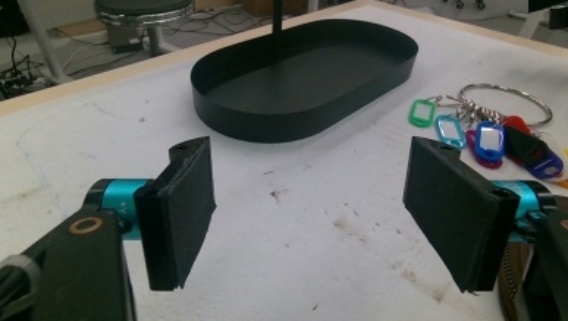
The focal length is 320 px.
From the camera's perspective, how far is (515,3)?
3.041 m

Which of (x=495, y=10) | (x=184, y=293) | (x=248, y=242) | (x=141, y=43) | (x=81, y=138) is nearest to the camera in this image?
(x=184, y=293)

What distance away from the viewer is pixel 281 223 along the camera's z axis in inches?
8.36

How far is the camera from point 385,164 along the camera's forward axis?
261mm

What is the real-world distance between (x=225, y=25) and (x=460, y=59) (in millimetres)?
2095

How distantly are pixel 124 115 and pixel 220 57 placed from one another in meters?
0.120

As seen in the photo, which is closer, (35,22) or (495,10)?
(35,22)

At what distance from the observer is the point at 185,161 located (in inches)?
3.47

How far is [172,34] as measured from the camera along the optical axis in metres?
2.087

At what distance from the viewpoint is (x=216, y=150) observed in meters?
0.267

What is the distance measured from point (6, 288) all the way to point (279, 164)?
0.667 ft

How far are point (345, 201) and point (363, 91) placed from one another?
13.1 cm

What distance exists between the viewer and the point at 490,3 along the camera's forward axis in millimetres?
3017

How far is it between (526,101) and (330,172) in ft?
0.863

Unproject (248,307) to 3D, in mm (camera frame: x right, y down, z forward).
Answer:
(-19, 78, 169)

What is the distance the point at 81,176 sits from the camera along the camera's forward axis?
23.7cm

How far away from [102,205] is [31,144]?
250 mm

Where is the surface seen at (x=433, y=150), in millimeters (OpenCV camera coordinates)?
(45, -3, 96)

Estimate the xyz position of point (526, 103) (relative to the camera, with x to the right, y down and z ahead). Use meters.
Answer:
(0.267, -0.063, 0.350)

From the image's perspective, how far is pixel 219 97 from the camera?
33.0 centimetres

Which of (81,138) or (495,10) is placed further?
(495,10)

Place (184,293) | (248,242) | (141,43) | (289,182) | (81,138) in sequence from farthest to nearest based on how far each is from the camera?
(141,43) → (81,138) → (289,182) → (248,242) → (184,293)

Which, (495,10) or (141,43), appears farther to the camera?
(495,10)
